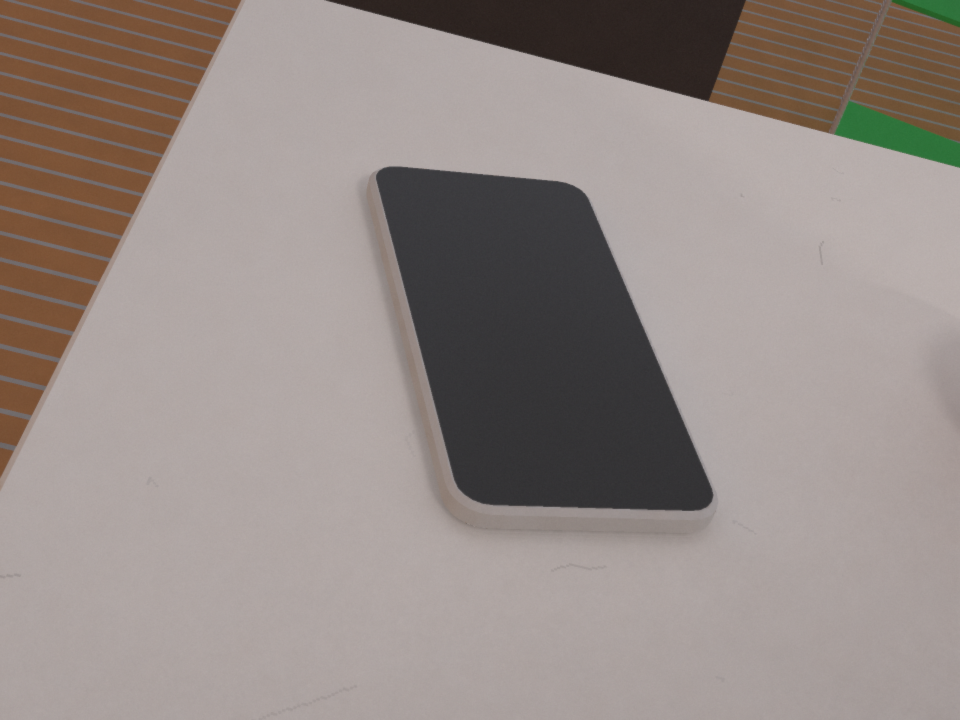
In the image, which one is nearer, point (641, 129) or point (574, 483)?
point (574, 483)

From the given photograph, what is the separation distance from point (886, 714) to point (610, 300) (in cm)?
15.8

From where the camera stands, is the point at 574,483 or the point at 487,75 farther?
the point at 487,75

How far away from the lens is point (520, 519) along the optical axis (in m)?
0.418

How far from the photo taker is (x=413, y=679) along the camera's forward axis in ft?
1.229

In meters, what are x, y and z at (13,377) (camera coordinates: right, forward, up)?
(-0.473, 1.629, -0.018)

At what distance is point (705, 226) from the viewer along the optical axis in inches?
22.20

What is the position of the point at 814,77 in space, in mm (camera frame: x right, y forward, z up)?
(546, 2624, 461)

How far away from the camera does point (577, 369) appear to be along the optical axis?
46.8 centimetres

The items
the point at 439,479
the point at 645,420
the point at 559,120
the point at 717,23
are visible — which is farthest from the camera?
the point at 717,23

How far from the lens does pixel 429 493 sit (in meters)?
0.425

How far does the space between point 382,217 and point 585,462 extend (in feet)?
0.384

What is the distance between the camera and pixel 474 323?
474 mm

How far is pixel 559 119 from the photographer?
59.9 cm

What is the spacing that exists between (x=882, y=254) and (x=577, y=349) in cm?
15.8

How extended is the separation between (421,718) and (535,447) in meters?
0.095

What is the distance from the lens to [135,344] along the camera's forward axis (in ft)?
1.455
